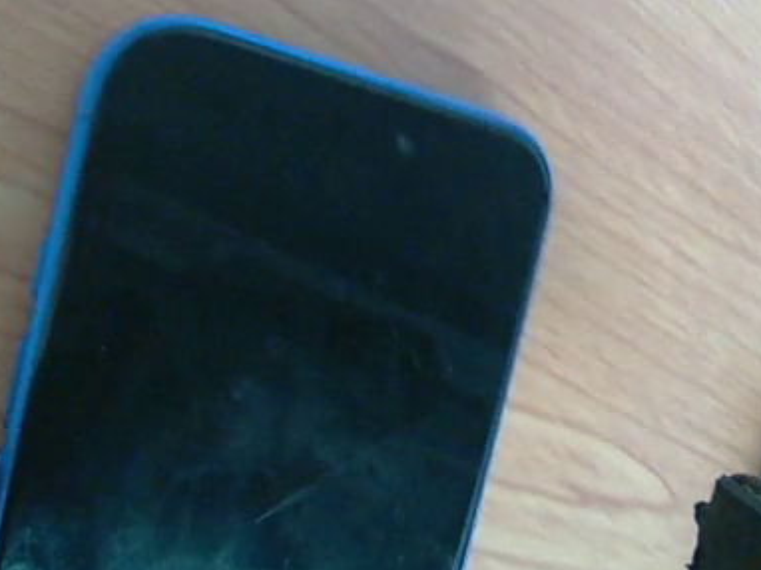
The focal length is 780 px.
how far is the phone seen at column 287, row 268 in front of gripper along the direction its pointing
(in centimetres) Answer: Approximately 2.4 cm.
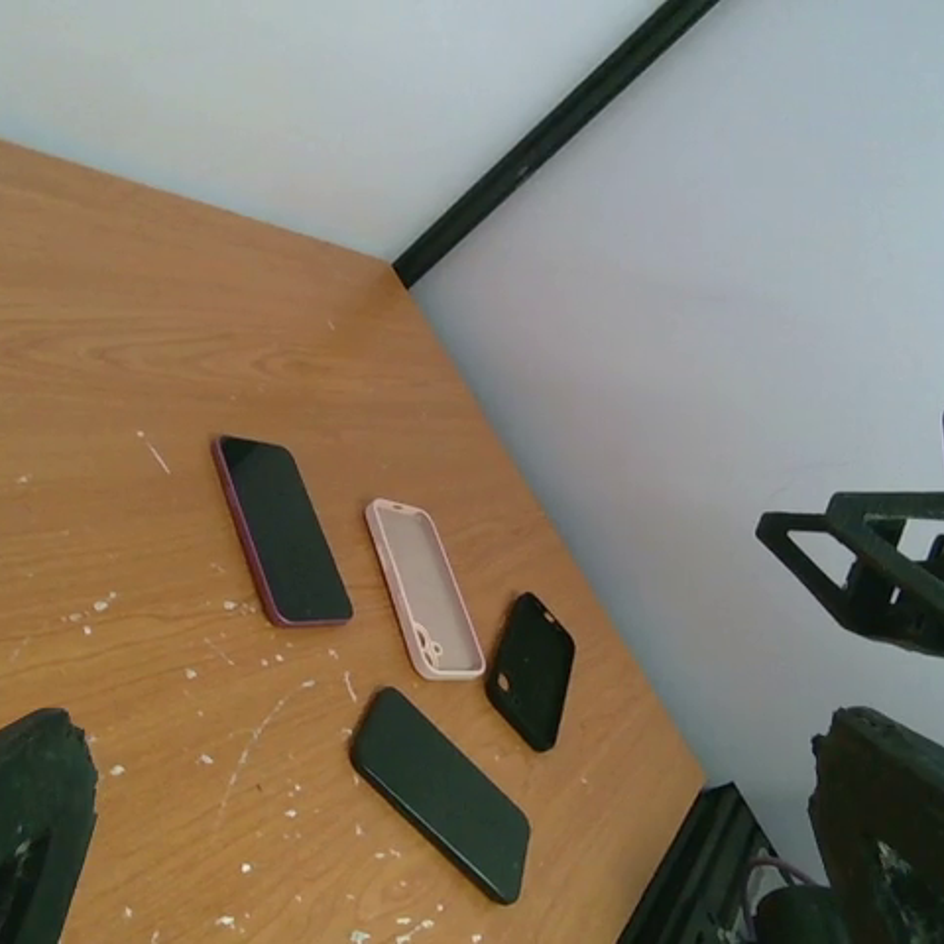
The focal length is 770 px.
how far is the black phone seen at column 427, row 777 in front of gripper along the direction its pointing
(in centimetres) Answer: Approximately 29.4 cm.
